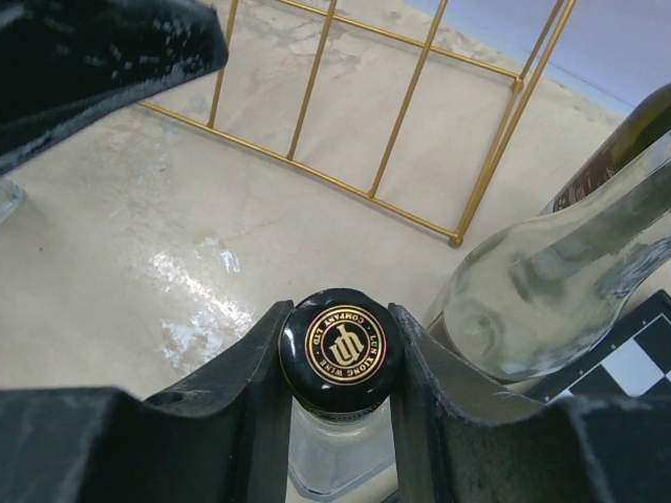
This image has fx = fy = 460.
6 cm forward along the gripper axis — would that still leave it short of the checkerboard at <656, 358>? Yes
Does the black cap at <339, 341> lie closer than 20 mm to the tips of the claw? No
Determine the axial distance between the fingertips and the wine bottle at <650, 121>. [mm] About 133 mm
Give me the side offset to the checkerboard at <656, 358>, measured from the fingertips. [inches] Right 9.8 in
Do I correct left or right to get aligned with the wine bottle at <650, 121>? Right
